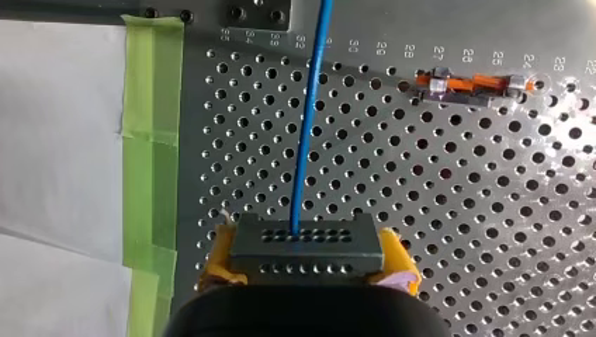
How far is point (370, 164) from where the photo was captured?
12.84 inches

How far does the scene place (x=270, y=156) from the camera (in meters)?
0.340

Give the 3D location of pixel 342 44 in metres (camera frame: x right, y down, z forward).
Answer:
(0.031, -0.101, 0.313)

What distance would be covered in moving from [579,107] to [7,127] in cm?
46.9

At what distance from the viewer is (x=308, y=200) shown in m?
0.342

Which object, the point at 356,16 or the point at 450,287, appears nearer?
the point at 356,16

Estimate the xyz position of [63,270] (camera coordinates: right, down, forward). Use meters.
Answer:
(-0.226, 0.086, 0.408)

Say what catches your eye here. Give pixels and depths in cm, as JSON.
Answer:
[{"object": "white paper sheet", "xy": [56, 141], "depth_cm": 37.9}]

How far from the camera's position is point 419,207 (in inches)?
12.81

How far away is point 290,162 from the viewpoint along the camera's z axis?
0.338m

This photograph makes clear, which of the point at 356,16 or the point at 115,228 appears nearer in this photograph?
the point at 356,16

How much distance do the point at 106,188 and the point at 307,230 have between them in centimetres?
30.5

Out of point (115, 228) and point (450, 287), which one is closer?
point (450, 287)

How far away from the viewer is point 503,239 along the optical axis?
31.8cm

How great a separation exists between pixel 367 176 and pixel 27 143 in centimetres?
30.7

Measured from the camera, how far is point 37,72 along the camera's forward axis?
14.51 inches

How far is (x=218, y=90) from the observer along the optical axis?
13.32 inches

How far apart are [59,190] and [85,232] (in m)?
0.045
